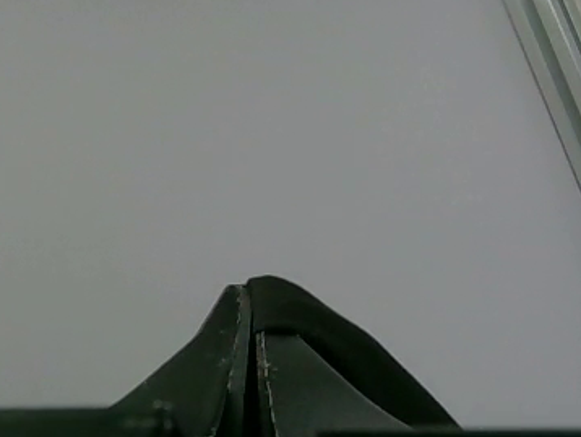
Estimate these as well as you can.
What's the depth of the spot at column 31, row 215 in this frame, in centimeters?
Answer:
25.3 centimeters
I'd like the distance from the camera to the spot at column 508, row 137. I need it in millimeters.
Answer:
416 millimeters
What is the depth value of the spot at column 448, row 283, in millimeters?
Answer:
367 millimeters
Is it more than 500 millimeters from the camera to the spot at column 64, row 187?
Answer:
No
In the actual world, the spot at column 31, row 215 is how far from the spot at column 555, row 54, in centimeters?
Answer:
34.9 centimeters
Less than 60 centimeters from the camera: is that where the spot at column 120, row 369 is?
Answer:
Yes
